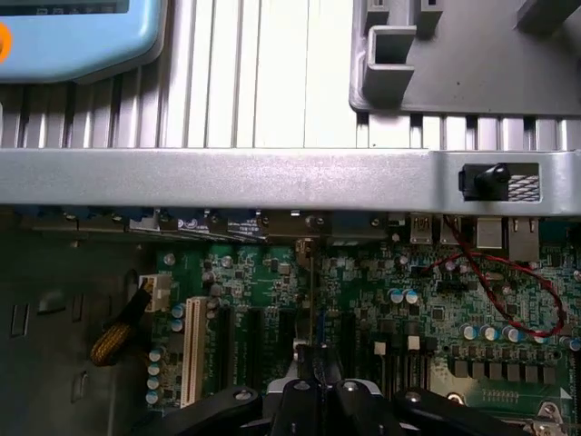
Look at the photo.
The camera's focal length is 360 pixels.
Operator: Distance from the spot at pixel column 278, row 259 to the spot at pixel column 144, row 67?
A) 19.1 centimetres
B) 47.6 centimetres
C) 30.1 centimetres
D) 12.1 centimetres
Robot: A
Operator: Depth of the spot at pixel column 370, row 400 from the viewer?
A) 9.7 centimetres
B) 6.8 centimetres
Robot: A
Operator: From the camera, how far is the spot at pixel column 553, row 32?
A) 53.2 centimetres
B) 12.2 centimetres
C) 25.4 centimetres
D) 111.1 centimetres
Robot: C
Operator: What's the distance from my viewpoint to the spot at pixel column 170, row 319?
A) 41.9 centimetres
B) 24.7 centimetres
Robot: B
